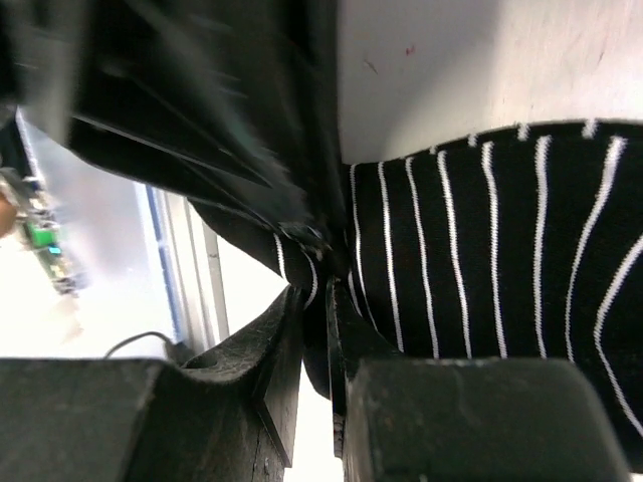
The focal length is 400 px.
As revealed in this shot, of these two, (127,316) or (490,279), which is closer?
(490,279)

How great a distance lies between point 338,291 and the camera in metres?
0.126

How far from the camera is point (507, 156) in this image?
0.092 metres

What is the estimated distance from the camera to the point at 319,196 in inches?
4.38

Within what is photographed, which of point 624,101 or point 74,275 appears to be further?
point 74,275

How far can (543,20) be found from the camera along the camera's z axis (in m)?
0.084

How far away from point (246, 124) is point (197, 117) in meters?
0.016

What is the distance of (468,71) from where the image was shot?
3.85 inches

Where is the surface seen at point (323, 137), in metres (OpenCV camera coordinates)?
(-0.002, -0.026, 0.102)

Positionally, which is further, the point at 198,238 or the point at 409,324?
the point at 198,238

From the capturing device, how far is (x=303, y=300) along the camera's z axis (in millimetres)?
139

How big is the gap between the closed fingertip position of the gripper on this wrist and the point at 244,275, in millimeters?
77

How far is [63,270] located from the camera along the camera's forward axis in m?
0.655

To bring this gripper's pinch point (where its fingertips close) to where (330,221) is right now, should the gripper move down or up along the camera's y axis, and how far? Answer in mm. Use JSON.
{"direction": "up", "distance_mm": 24}

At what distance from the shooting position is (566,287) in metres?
0.088

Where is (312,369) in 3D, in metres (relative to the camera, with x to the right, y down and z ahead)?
(-0.006, 0.049, 0.148)

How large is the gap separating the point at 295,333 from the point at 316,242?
0.029 m

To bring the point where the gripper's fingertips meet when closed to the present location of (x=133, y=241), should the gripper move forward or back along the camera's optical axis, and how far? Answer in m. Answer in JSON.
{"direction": "forward", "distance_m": 0.194}

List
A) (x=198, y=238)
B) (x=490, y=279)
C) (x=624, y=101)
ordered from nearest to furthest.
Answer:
1. (x=624, y=101)
2. (x=490, y=279)
3. (x=198, y=238)

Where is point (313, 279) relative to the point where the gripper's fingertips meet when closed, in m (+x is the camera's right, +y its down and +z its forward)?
(0.000, -0.004, -0.011)

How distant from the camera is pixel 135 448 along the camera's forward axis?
0.035 m

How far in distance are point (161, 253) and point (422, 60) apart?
24.1 centimetres

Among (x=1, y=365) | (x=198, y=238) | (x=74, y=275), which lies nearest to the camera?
(x=1, y=365)

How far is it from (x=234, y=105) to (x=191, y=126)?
0.072ft

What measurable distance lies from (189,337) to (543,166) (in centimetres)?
28.5

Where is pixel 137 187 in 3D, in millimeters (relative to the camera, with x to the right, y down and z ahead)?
(-137, -37, 280)
